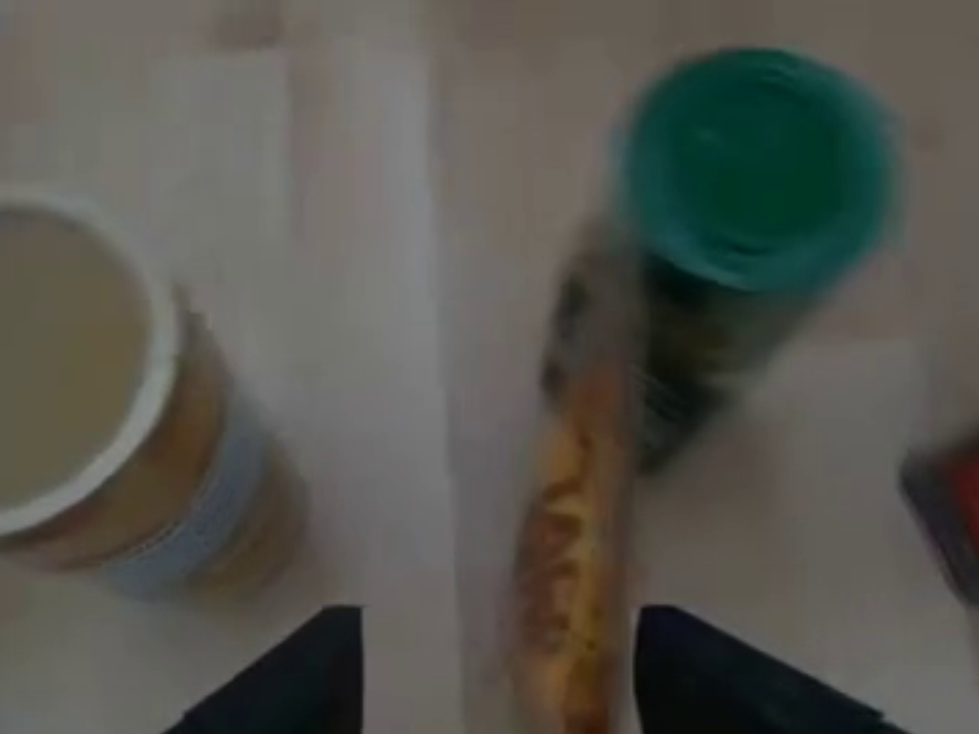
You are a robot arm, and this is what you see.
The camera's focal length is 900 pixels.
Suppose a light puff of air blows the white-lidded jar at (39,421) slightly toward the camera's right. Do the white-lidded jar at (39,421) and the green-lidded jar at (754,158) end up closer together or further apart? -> closer together
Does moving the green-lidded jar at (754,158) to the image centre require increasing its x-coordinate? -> no
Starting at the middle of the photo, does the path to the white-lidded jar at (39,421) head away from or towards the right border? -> away from
